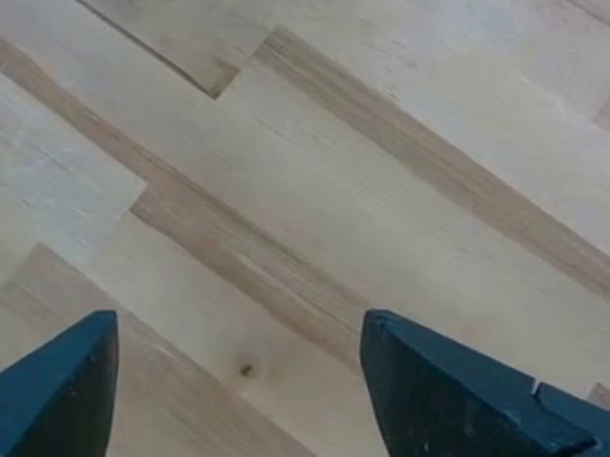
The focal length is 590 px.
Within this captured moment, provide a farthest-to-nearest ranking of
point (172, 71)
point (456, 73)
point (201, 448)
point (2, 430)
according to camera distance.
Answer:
point (456, 73) > point (172, 71) > point (201, 448) > point (2, 430)

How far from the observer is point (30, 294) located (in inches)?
8.35

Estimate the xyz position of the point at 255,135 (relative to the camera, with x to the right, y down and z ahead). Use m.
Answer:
(-0.021, -0.037, 0.240)

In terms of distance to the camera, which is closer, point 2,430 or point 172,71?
point 2,430

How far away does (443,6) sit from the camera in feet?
0.873

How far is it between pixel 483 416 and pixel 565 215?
0.203 metres

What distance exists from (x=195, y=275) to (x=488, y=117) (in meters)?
0.137

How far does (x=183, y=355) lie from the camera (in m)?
0.219

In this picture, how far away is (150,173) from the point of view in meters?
0.229

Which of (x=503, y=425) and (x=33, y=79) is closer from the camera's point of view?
(x=503, y=425)

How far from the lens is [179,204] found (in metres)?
0.229

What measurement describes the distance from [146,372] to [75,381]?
14.8cm

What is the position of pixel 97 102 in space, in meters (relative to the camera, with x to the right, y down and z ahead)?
(-0.084, -0.051, 0.231)

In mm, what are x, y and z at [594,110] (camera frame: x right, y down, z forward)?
(117, -49, 269)

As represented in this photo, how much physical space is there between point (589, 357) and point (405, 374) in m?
0.184

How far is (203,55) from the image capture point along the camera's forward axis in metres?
0.243

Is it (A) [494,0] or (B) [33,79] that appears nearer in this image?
(B) [33,79]

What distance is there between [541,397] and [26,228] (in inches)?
7.74

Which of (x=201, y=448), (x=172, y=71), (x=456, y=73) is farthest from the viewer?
(x=456, y=73)

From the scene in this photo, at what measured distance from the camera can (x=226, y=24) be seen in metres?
0.247

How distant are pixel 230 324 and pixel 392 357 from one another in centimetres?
13.7

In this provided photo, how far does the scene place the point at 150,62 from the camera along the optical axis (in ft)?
0.780

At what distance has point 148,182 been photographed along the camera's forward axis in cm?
22.9
